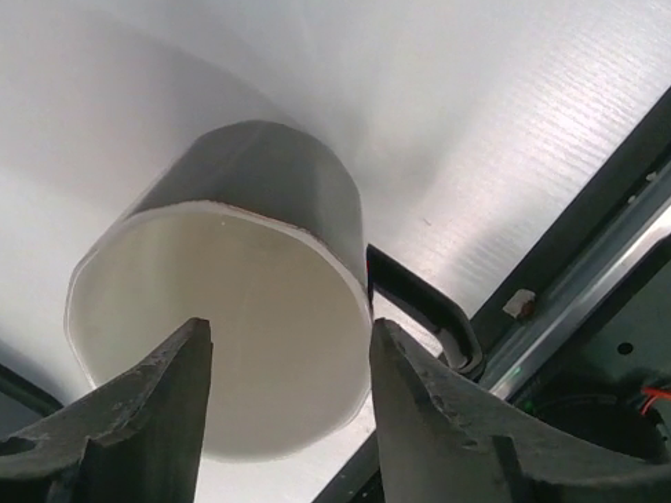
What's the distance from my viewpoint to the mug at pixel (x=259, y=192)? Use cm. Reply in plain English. The mug at pixel (x=259, y=192) is at a depth of 15.2 centimetres.
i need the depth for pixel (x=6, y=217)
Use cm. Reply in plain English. Relative to the camera, pixel (x=6, y=217) sits at a depth of 27.4 centimetres.
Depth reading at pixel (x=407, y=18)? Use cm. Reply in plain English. Pixel (x=407, y=18) sits 21.6 centimetres from the camera.
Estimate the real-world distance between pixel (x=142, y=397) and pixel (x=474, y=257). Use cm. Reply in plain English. Measured point to point, pixel (x=142, y=397) and pixel (x=474, y=257) are 18.9 centimetres apart.
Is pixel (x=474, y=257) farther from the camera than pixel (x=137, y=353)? Yep.
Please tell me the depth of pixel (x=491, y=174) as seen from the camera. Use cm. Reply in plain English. In this image, the depth of pixel (x=491, y=174) is roughly 23.9 centimetres.
